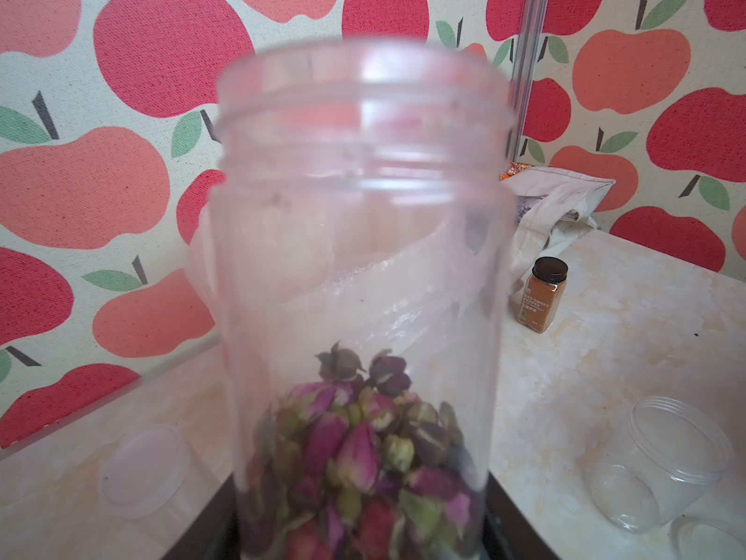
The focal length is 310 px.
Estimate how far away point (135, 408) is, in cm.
46.5
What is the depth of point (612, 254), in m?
0.613
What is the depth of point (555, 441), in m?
0.369
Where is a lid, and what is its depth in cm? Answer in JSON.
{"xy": [551, 271], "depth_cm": 44.1}
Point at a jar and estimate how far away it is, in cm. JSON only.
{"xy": [666, 456], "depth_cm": 24.5}
